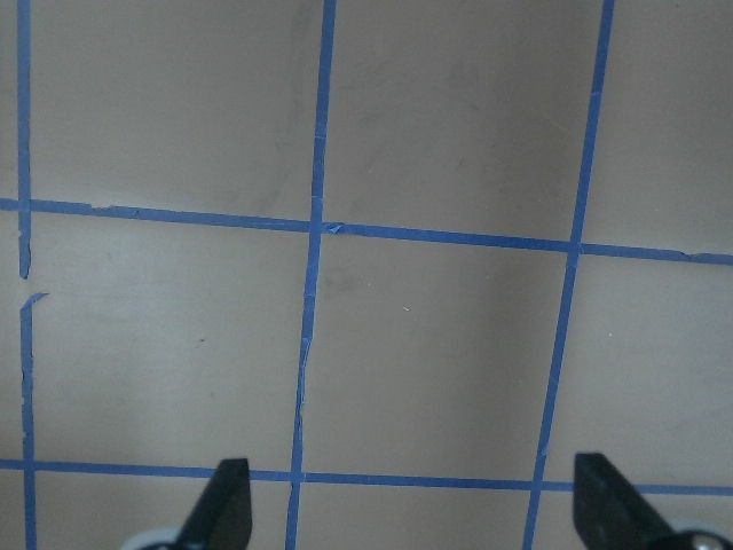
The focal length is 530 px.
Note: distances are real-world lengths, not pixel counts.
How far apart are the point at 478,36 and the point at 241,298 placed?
302mm

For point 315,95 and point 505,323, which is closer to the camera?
point 315,95

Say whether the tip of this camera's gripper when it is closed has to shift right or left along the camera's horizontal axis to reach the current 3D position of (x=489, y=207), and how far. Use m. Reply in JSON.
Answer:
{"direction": "right", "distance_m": 0.096}

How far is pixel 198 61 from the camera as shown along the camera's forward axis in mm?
434

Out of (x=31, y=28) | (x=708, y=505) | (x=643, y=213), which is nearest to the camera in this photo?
(x=31, y=28)

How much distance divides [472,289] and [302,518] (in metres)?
0.274

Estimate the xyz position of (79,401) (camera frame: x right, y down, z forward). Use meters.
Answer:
(-0.259, 0.112, 0.476)

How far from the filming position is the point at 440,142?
0.459 m

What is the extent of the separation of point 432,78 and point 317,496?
39.7 cm

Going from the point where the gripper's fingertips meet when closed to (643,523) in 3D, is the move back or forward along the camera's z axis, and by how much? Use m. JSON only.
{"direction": "back", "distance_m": 0.050}

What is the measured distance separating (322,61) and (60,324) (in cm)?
32.0

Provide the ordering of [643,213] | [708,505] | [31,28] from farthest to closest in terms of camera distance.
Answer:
[708,505]
[643,213]
[31,28]

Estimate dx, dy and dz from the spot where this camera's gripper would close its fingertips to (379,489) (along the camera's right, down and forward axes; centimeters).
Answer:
(-0.1, 14.8, 35.2)

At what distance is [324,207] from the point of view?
462 millimetres

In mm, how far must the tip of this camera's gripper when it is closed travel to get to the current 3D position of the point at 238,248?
337

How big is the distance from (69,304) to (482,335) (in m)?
0.368

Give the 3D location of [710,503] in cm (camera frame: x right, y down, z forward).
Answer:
(35.2, 23.3, 54.2)

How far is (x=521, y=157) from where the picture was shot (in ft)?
1.530

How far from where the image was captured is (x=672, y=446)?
0.528 meters

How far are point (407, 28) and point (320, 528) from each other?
46.4cm

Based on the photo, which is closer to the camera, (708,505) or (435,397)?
(435,397)

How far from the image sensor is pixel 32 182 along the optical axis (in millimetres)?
441

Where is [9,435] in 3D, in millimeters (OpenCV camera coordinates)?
(-323, 143, 476)

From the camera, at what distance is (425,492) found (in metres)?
0.517

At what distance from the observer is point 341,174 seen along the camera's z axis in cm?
45.8

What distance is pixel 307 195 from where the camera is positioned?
459 millimetres

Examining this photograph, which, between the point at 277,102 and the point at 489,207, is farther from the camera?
the point at 489,207
